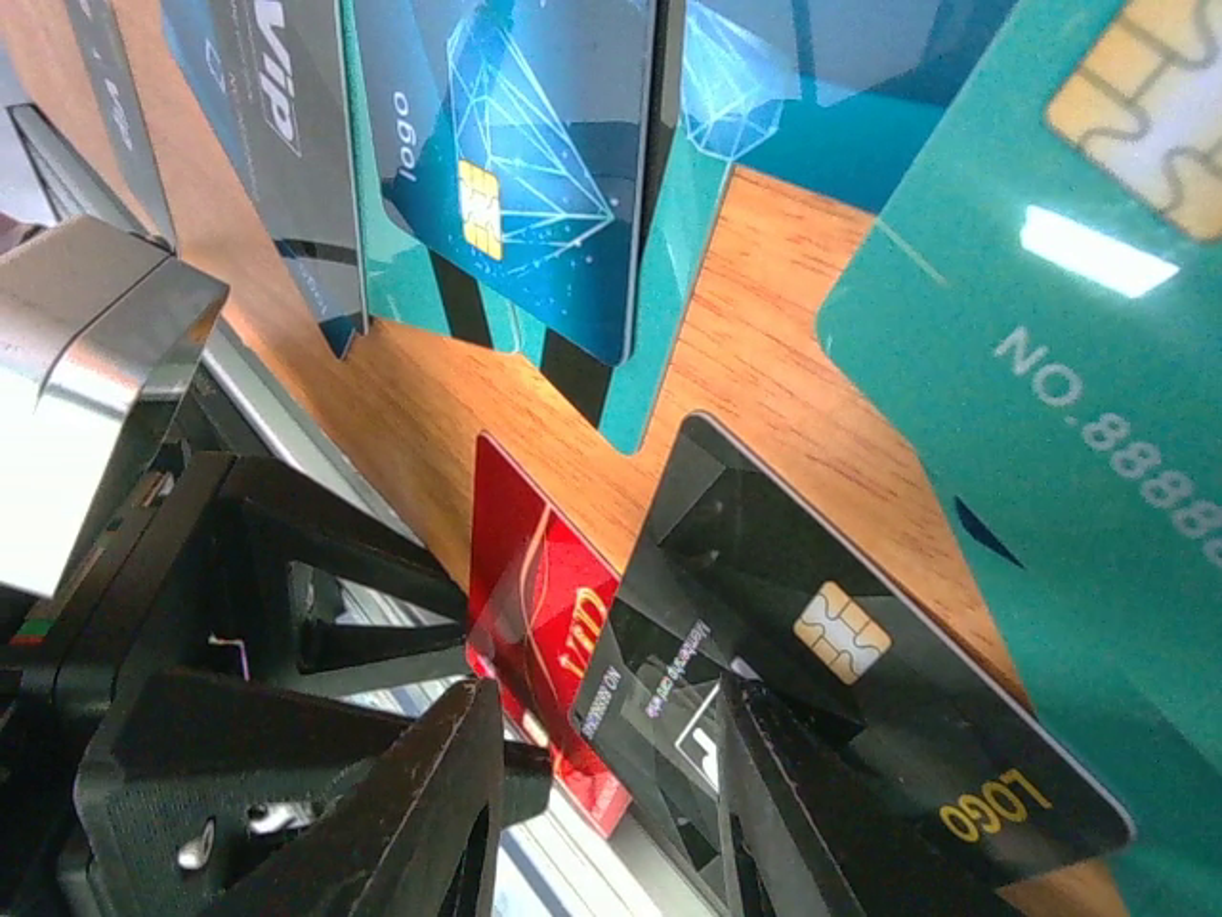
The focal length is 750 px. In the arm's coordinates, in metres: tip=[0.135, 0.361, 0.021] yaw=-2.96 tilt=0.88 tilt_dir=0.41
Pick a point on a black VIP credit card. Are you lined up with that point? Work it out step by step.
Black VIP credit card: at (739, 583)
Where the gripper would land if lowered vertically: (685, 664)
Gap right in the picture ≈ 0.007 m
Gap up in the picture ≈ 0.021 m
Picture right, in the arm's axes = (cos(yaw), sin(yaw)) = (cos(-2.96), sin(-2.96)) = (-0.984, -0.181)
Picture up, in the arm's axes = (-sin(yaw), cos(yaw)) = (0.181, -0.984)
Move = gap right · picture right + gap up · picture up = 0.007 · (-0.984, -0.181) + 0.021 · (0.181, -0.984) = (-0.003, -0.022) m
Goal = tip + move = (0.135, 0.361) + (-0.003, -0.022) = (0.132, 0.339) m
Length of the move = √((-0.003)² + (-0.022)²) = 0.022 m
Lined up (within 0.02 m)? 0.022 ≥ 0.02, so no
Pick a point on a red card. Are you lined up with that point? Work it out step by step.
Red card: at (541, 583)
Where the gripper would land if lowered vertically: (685, 664)
Gap right in the picture ≈ -0.035 m
Gap up in the picture ≈ -0.011 m, after correcting for the viewing angle (in raw pixels, the point is above the landing spot)
Picture right, in the arm's axes = (cos(yaw), sin(yaw)) = (cos(-2.96), sin(-2.96)) = (-0.984, -0.181)
Picture up, in the arm's axes = (-sin(yaw), cos(yaw)) = (0.181, -0.984)
Move = gap right · picture right + gap up · picture up = -0.035 · (-0.984, -0.181) + (-0.011) · (0.181, -0.984) = (0.032, 0.017) m
Goal = tip + move = (0.135, 0.361) + (0.032, 0.017) = (0.167, 0.378) m
Length of the move = √(0.032² + 0.017²) = 0.036 m
Lined up (within 0.02 m)? 0.036 ≥ 0.02, so no
